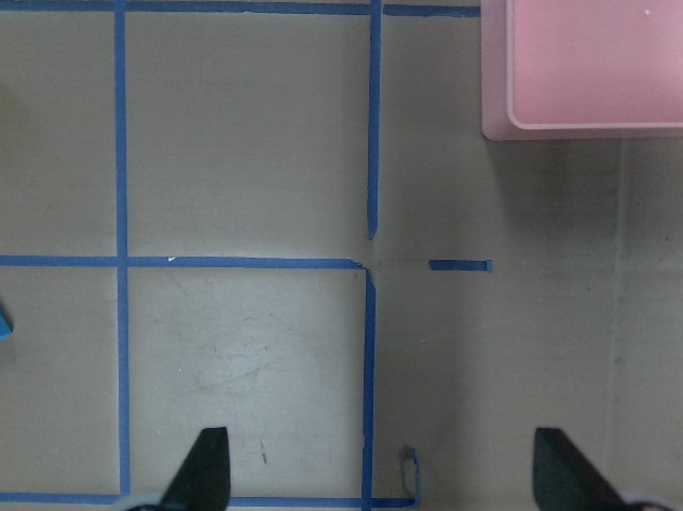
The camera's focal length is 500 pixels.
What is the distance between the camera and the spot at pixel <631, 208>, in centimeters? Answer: 47.9cm
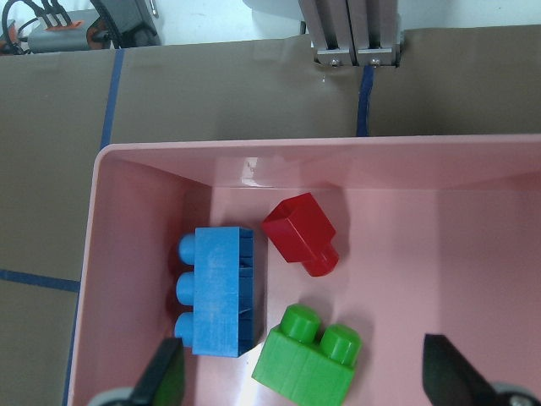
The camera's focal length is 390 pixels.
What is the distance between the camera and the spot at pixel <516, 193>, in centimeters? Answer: 27.8cm
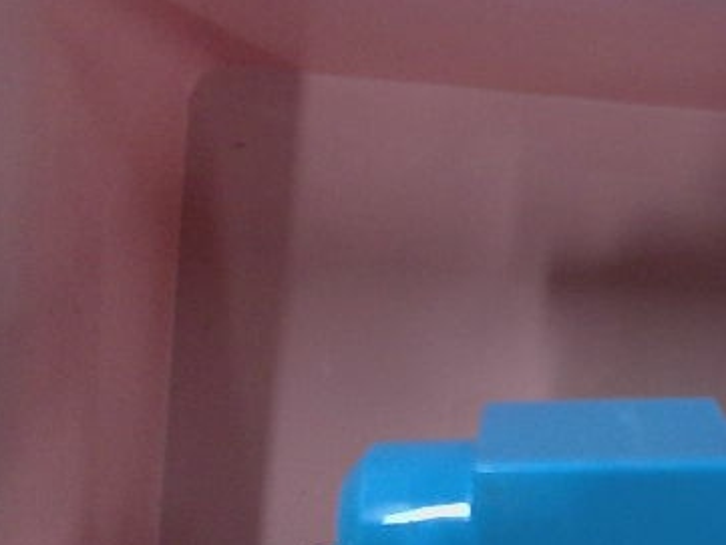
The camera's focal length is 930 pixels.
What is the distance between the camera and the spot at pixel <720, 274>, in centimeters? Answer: 24.1cm
